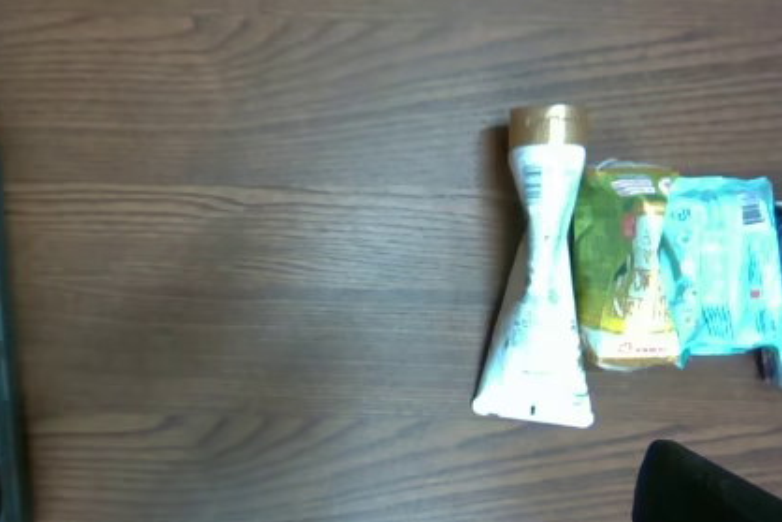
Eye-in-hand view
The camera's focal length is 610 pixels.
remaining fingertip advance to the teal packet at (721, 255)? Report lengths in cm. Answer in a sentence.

Along the gripper's pointing direction, the teal packet at (721, 255) lies ahead of the fingertips by 29.7 cm.

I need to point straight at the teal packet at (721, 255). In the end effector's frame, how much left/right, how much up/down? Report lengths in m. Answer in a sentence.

The sideways and vertical offset from the gripper's axis to the teal packet at (721, 255) is 0.281 m right and 0.104 m down.

